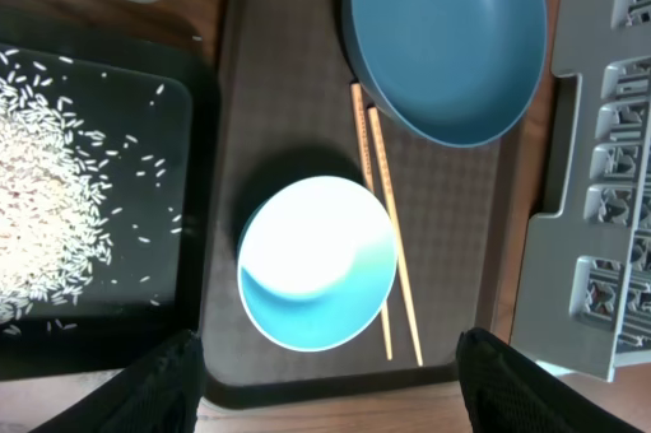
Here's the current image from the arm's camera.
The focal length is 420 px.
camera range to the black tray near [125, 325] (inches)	10.6
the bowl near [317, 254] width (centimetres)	11.5
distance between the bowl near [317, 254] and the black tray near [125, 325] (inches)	5.6
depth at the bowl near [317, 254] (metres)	0.327
